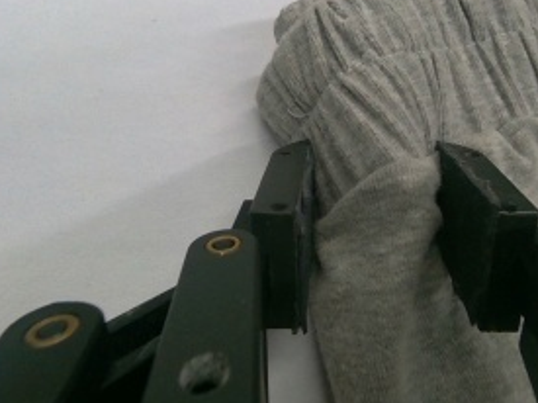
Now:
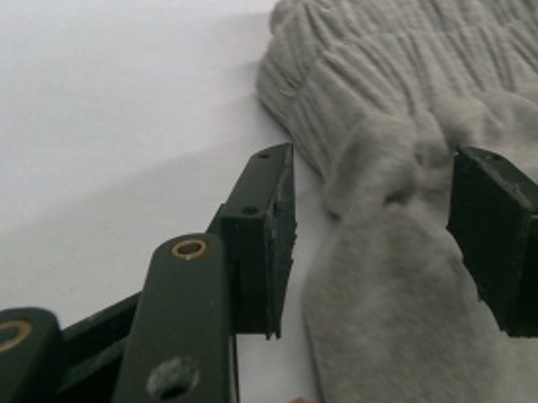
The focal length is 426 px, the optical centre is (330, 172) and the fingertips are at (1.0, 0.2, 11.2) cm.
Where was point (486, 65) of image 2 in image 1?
[524, 79]
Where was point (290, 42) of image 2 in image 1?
[298, 56]
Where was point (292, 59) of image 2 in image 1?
[300, 77]
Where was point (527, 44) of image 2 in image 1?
out of view
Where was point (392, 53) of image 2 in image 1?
[415, 79]
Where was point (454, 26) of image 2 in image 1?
[488, 33]
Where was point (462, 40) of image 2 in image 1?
[496, 50]
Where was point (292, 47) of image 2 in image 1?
[300, 63]
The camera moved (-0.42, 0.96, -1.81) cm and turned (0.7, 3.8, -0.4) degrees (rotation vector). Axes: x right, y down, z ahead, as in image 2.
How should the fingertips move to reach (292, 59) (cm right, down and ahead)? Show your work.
In image 1: (300, 77)
Lens distortion: small
Corrected for the turn = (300, 77) rotated by (-0.7, -3.8, 0.4) degrees = (272, 82)
Parallax in y = 82 - 59 = 23 px
Pixels from centre = 82 - 172 = -90 px
Depth = (focal length * move down - pixels from centre * move ahead) / parallax = (426 * 0.96 - (-90) * (-1.81)) / 23 = (408.96 - 162.9) / 23 = 246.06 / 23 = 10.7 cm
Right of the camera = (x - centre x) * depth / focal length = (292 - 330) * 10.7 / 426 = -1.0 cm
Down from the camera = (y - centre y) * depth / focal length = (59 - 172) * 10.7 / 426 = -2.8 cm
Offset = (right, down, depth) - fingertips = (-1.0, -2.8, 10.7) - (1.0, 0.2, 11.2) = (-2.0, -3.0, -0.5) cm
Would closing now pinch that exact spot? no
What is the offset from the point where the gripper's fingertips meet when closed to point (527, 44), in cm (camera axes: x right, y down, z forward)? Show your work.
In image 1: out of view, so can't triangulate
Depth: about 15.3 cm
Right of the camera = (x - centre x) * depth / focal length = (527 - 330) * 15.3 / 426 = 7.1 cm
Down from the camera = (y - centre y) * depth / focal length = (44 - 172) * 15.3 / 426 = -4.6 cm
Offset = (right, down, depth) - fingertips = (7.1, -4.6, 15.3) - (1.0, 0.2, 11.2) = (6.1, -4.8, 4.1) cm
Would closing now pinch that exact spot? no
